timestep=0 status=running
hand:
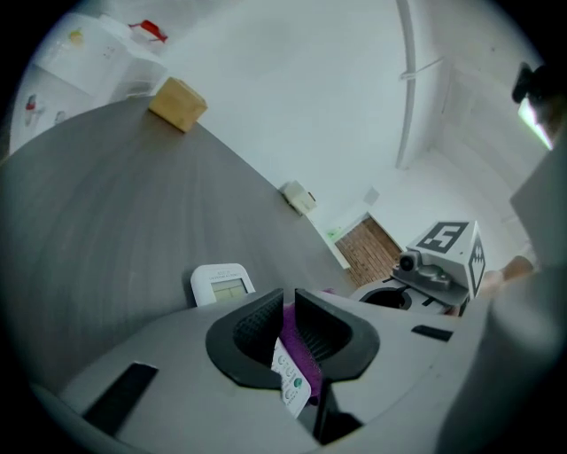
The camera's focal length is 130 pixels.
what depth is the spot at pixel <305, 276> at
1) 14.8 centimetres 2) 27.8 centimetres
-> 2
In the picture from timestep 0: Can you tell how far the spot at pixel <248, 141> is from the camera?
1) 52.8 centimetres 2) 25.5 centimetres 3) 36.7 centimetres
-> 1
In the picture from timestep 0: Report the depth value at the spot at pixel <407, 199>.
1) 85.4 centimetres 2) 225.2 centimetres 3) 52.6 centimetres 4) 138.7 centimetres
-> 4
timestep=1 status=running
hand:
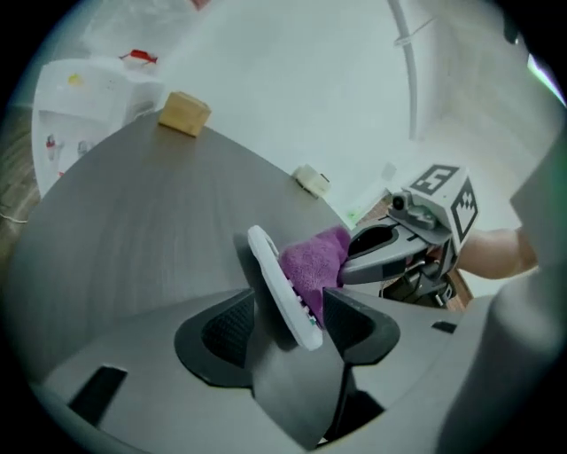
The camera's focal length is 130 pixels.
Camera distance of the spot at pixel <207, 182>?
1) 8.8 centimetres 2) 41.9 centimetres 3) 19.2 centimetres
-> 3
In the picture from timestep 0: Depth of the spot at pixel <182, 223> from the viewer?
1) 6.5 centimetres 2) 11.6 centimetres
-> 2
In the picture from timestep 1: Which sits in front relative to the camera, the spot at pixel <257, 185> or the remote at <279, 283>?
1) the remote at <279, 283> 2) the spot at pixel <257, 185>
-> 1
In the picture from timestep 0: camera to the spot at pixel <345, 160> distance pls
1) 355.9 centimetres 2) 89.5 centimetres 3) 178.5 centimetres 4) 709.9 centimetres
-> 2
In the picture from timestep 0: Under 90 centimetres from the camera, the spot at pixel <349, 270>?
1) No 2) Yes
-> 1
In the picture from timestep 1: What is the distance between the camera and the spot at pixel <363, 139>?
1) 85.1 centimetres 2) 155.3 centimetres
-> 1
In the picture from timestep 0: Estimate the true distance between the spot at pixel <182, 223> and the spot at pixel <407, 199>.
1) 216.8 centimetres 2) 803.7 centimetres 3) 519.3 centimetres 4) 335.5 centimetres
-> 1
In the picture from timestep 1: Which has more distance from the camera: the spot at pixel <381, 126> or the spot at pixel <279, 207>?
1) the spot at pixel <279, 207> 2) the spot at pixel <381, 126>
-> 2
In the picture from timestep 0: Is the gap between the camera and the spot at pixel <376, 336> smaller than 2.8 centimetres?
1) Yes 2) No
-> 2
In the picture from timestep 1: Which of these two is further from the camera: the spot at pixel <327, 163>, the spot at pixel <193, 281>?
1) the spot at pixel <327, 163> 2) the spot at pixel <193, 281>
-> 1
